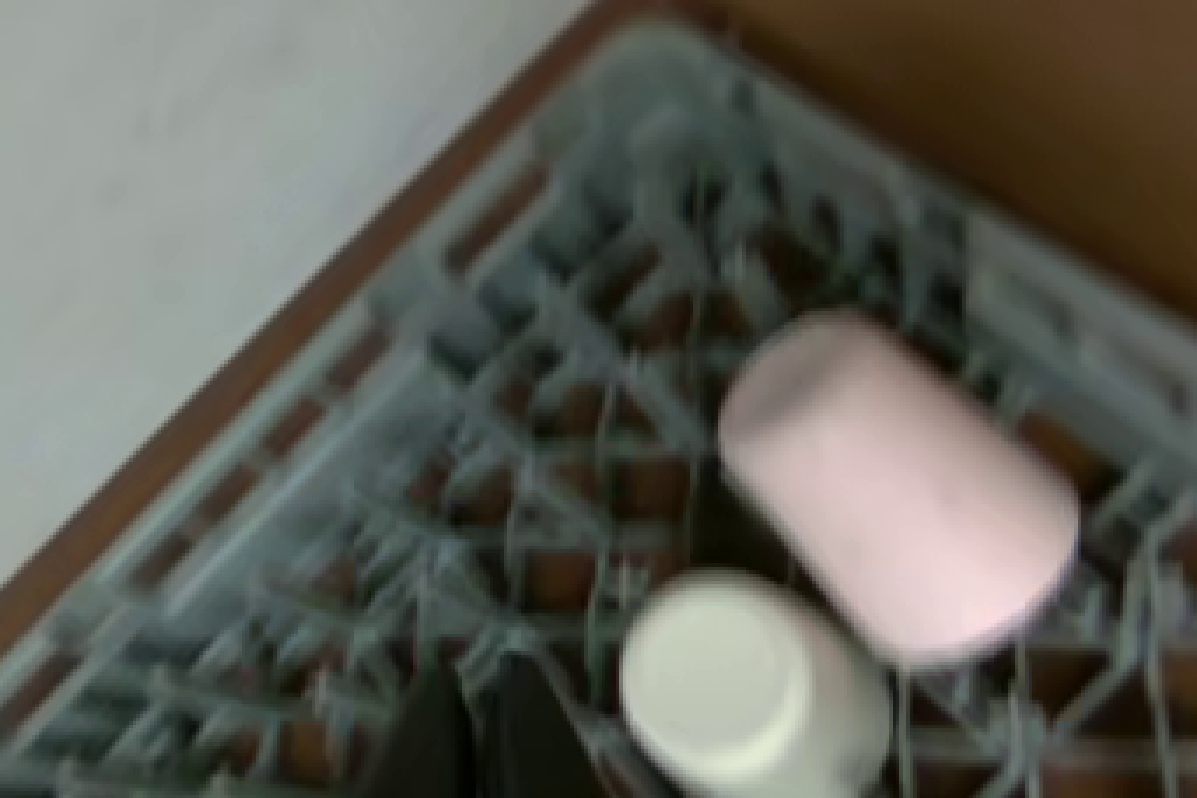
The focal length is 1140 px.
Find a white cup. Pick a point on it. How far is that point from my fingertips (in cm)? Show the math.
Where the fingertips would meet: pixel (452, 755), depth: about 9.5 cm
White cup: pixel (757, 705), depth: about 32.8 cm
Ahead = object depth - fingertip depth = 32.8 - 9.5 = 23.3 cm
Right of the fingertips: about 8.8 cm
Down from the fingertips: about 7.1 cm
Distance = sqrt(ahead^2 + right^2 + down^2) = sqrt(23.3^2 + 8.8^2 + 7.1^2) = 25.9 cm
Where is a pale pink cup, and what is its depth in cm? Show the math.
Location: (922, 512)
Edges: (742, 373), (1031, 617)
Size in the image = sqrt((1031 - 742)^2 + (617 - 373)^2) = 378 px
Real size: about 10.3 cm
Distance from the camera = focal length * real size / size in the image = 1140 * 10.3 / 378 = 31.1 cm
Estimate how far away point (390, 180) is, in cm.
60.5
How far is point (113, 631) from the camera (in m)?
0.484
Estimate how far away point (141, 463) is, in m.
0.619
